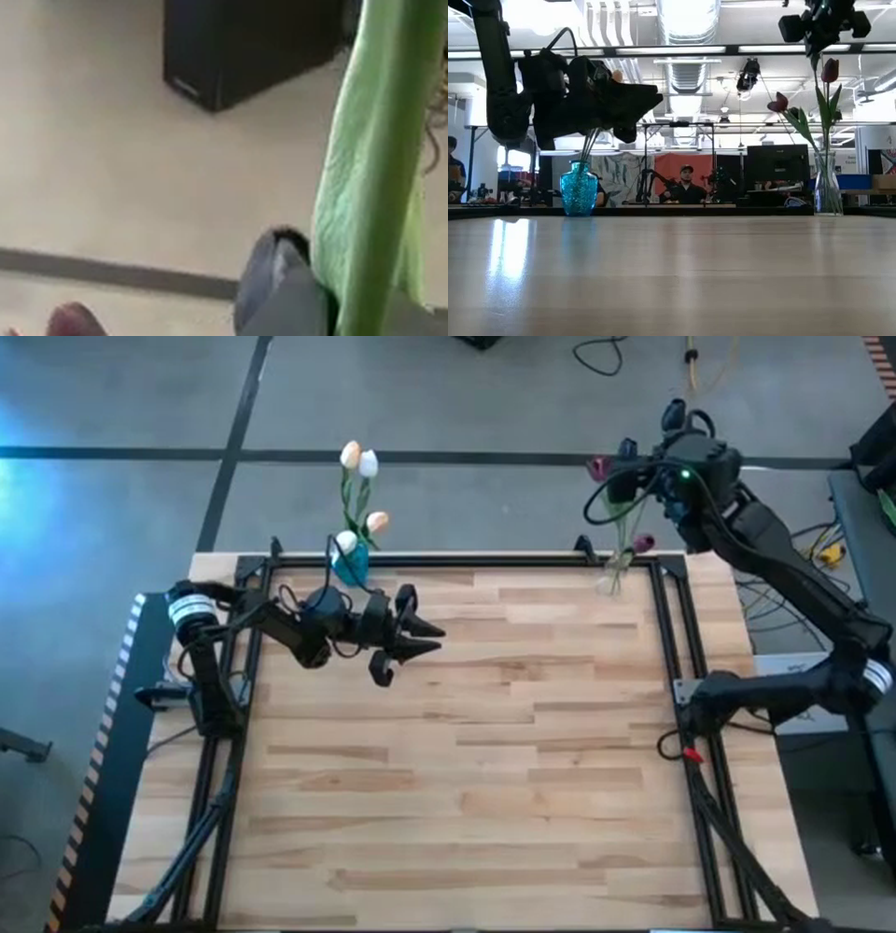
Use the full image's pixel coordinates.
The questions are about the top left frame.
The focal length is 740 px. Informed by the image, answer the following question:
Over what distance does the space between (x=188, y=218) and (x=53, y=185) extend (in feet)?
1.218

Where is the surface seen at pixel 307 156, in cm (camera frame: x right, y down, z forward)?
(24.6, -3.4, 216.2)

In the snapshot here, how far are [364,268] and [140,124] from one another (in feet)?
7.131

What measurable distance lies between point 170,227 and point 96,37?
988 mm

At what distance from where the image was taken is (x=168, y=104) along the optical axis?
7.648ft

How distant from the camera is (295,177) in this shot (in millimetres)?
2082

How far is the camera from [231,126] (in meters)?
2.253

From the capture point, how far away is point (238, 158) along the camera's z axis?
2.133 meters

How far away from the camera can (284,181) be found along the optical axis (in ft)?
6.789

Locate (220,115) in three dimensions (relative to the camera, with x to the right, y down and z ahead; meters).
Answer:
(-0.007, -0.162, 2.305)

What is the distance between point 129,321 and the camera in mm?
1651

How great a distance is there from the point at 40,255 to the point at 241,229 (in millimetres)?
495

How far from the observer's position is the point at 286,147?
2196 mm

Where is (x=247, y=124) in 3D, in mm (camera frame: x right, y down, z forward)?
(76, -132, 2269)

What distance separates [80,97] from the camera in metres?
2.336

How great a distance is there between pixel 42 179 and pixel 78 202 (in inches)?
5.50

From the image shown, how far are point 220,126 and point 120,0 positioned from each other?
874 mm

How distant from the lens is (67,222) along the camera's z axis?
1.885 meters
